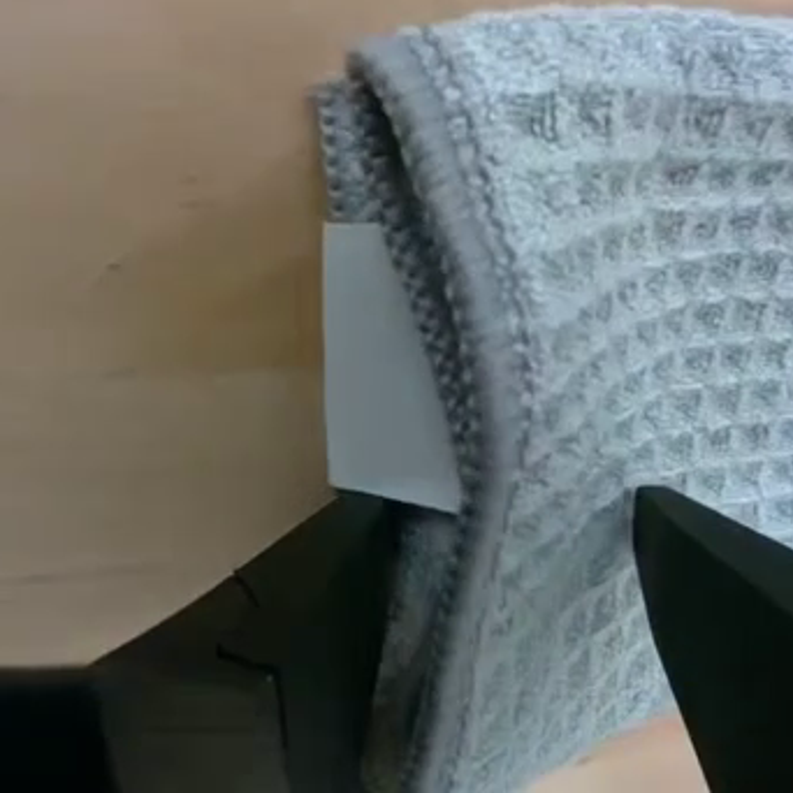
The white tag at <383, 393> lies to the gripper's left.
